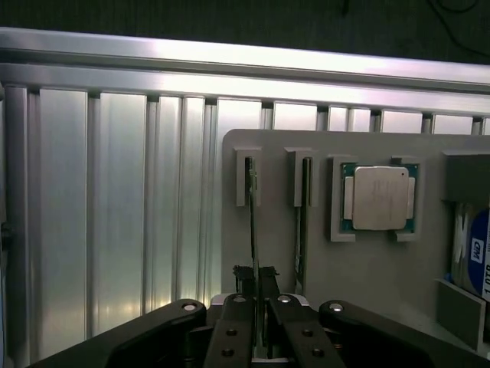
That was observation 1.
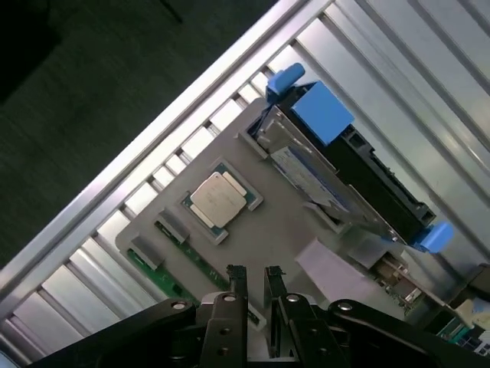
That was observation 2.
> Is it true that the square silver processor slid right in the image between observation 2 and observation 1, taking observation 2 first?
yes
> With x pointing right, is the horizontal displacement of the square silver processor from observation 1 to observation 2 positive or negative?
negative
